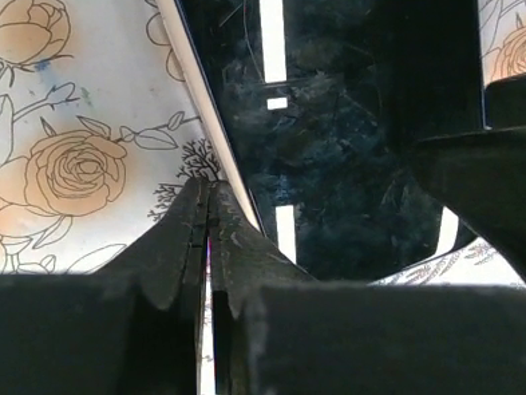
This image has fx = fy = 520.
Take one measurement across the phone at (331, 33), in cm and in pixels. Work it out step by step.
Actual size: about 7.9 cm
Endpoints: (173, 44), (477, 23)
Size in the image = sqrt((477 - 173)^2 + (44 - 23)^2) = 305 px
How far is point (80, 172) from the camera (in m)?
0.139
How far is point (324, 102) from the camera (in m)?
0.132
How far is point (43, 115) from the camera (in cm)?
13.0
